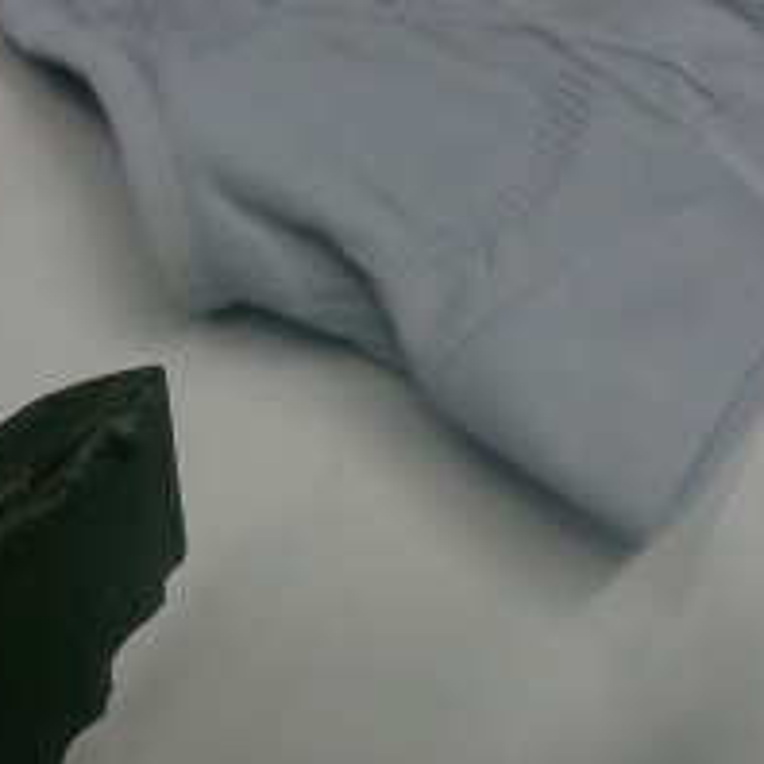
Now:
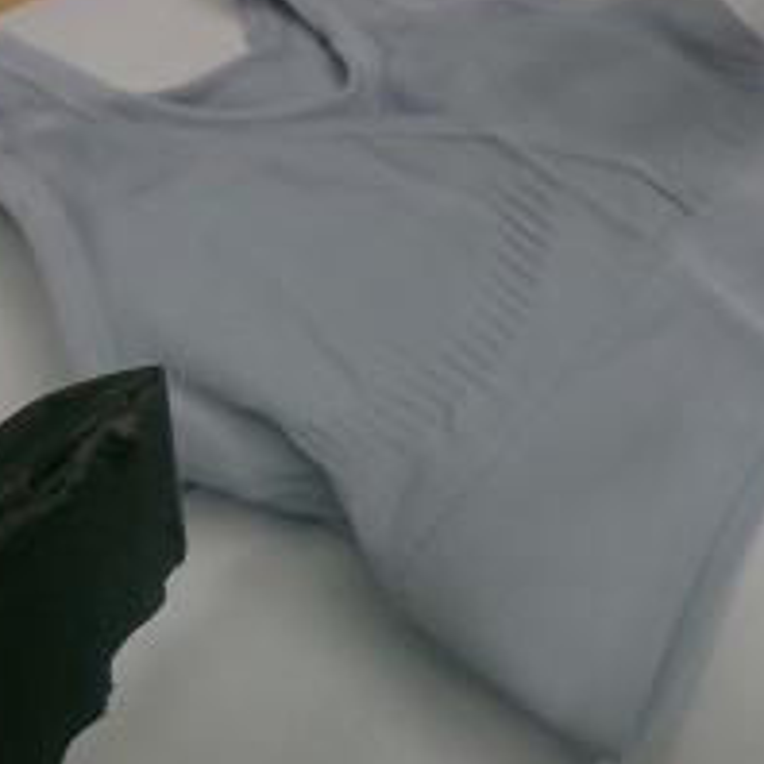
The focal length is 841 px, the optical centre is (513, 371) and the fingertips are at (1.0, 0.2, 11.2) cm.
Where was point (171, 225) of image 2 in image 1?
[232, 77]
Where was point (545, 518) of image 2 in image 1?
[579, 342]
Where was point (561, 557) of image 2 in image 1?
[593, 374]
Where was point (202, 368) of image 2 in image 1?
[258, 186]
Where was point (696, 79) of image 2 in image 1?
[728, 22]
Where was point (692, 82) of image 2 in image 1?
[724, 24]
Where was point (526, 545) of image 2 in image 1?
[560, 359]
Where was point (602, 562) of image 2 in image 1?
[631, 386]
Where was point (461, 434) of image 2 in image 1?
[501, 264]
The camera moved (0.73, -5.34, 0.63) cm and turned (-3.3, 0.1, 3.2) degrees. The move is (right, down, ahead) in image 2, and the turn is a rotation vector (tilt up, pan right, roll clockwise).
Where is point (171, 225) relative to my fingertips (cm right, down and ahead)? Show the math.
Match in image 1: (232, 77)
Lens distortion: small
With the camera's turn undone = (232, 77) rotated by (3.3, -0.1, -3.2) degrees = (207, 38)
Disparity in y = 38 - 225 = -187 px
Pixels from centre = 38 - 371 = -333 px
Depth = (focal length * move down - pixels from centre * move ahead) / disparity = (841 * (-5.34) - (-333) * 0.63) / (-187) = (-4490.94 - (-209.79)) / (-187) = -4281.15 / (-187) = 22.9 cm
Right of the camera = (x - centre x) * depth / focal length = (171 - 513) * 22.9 / 841 = -9.3 cm
Down from the camera = (y - centre y) * depth / focal length = (225 - 371) * 22.9 / 841 = -4.0 cm
From the fingertips = (right, down, depth) - fingertips = (-9.3, -4.0, 22.9) - (1.0, 0.2, 11.2) = (-10.3, -4.2, 11.7) cm
If I closed now, would that point be between the fingertips? no
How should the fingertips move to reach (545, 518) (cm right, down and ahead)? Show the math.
Match in image 1: (579, 342)
Lens distortion: small
With the camera's turn undone = (579, 342) rotated by (3.3, -0.1, -3.2) degrees = (575, 290)
Disparity in y = 290 - 518 = -228 px
Pixels from centre = 290 - 371 = -81 px
Depth = (focal length * move down - pixels from centre * move ahead) / disparity = (841 * (-5.34) - (-81) * 0.63) / (-228) = (-4490.94 - (-51.03)) / (-228) = -4439.91 / (-228) = 19.5 cm
Right of the camera = (x - centre x) * depth / focal length = (545 - 513) * 19.5 / 841 = 0.7 cm
Down from the camera = (y - centre y) * depth / focal length = (518 - 371) * 19.5 / 841 = 3.4 cm
From the fingertips = (right, down, depth) - fingertips = (0.7, 3.4, 19.5) - (1.0, 0.2, 11.2) = (-0.3, 3.2, 8.3) cm
If I closed now, would that point be between the fingertips? no
